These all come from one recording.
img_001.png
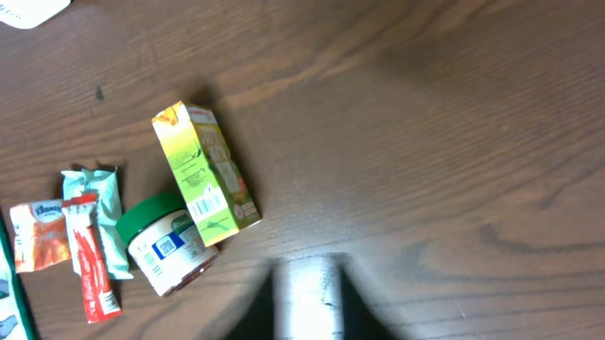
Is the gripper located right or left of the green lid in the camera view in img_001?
Right.

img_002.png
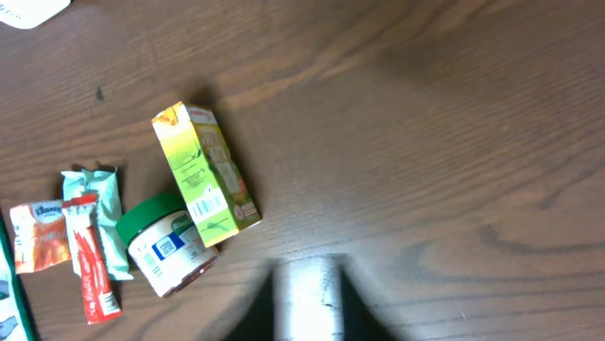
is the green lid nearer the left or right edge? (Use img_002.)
Left.

